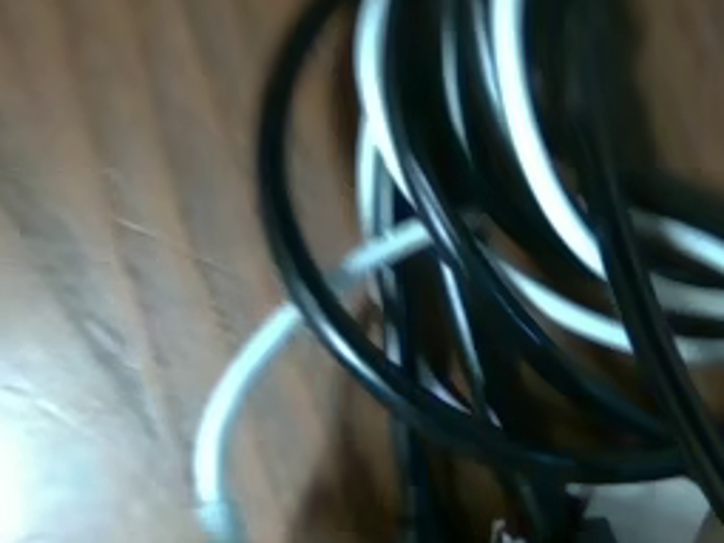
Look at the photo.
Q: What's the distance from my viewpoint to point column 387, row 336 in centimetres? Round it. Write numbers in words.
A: thirteen centimetres
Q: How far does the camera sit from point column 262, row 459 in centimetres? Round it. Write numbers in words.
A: thirteen centimetres
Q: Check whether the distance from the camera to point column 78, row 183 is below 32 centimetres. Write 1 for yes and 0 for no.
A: 1
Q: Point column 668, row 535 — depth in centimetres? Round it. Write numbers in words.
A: thirteen centimetres
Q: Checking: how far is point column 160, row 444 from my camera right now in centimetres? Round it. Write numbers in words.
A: thirteen centimetres
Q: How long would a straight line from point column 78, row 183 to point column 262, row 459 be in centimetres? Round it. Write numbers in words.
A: five centimetres
